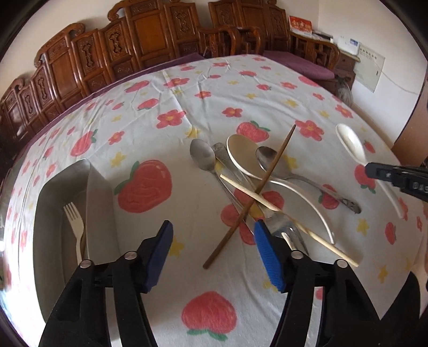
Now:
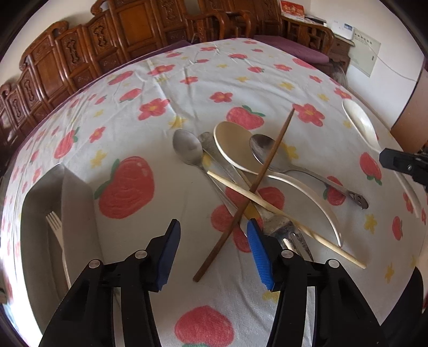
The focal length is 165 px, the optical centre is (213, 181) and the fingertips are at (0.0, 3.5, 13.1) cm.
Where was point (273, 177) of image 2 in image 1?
[275, 183]
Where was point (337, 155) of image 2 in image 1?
[333, 166]
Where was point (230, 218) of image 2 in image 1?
[237, 216]
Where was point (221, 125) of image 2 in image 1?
[232, 137]
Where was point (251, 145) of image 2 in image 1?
[257, 155]
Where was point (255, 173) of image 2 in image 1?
[260, 178]
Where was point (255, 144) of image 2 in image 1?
[261, 155]
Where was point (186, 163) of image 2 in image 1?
[201, 168]
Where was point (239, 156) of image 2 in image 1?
[247, 164]
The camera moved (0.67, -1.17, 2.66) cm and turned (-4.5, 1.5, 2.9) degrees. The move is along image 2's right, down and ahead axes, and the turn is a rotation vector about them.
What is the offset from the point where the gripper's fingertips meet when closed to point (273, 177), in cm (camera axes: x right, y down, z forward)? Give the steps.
Same point in image 1: (275, 183)
Lens distortion: small
Without the rotation = (275, 183) rotated by (4.5, -1.5, -2.9) degrees = (270, 167)
Shift in y = 167 - 177 = -10 px
Pixels from centre = 167 - 181 = -14 px
Depth = (focal length × move down - pixels from centre × move ahead) / shift = (165 × (-1.17) - (-14) × 2.66) / (-10) = (-193.05 - (-37.24)) / (-10) = -155.81 / (-10) = 15.6 cm
Right of the camera ≈ 6.0 cm
Down from the camera ≈ -0.4 cm
From the fingertips = (right, down, depth) - fingertips = (6.0, -0.4, 15.6) - (0.0, 3.5, 13.1) = (6.0, -3.9, 2.5) cm
Would the fingertips close on that exact spot? no
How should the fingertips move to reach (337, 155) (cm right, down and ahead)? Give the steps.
Same point in image 1: (333, 166)
Lens distortion: too large to triangulate
Estimated depth ≈ 16.5 cm
Right of the camera ≈ 15.8 cm
Down from the camera ≈ -3.3 cm
From the fingertips = (right, down, depth) - fingertips = (15.8, -3.3, 16.5) - (0.0, 3.5, 13.1) = (15.8, -6.8, 3.4) cm
Would the fingertips close on that exact spot? no
